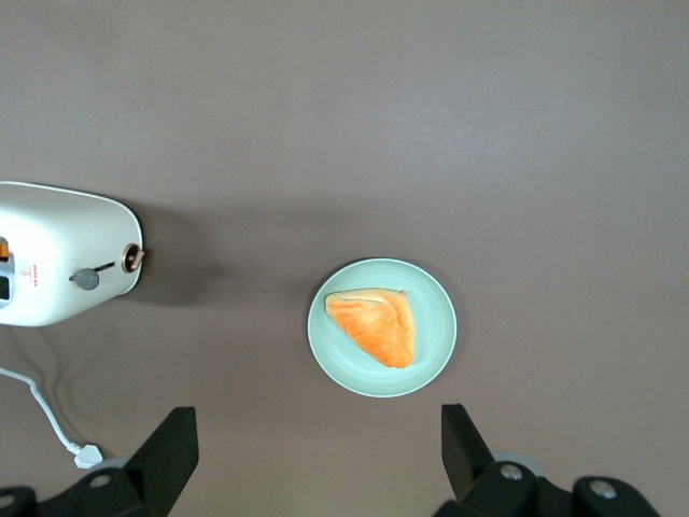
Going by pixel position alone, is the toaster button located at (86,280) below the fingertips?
no
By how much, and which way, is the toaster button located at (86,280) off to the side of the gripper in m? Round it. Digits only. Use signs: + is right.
-0.27
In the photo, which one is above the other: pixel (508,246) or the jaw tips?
pixel (508,246)
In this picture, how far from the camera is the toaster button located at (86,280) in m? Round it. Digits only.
0.44
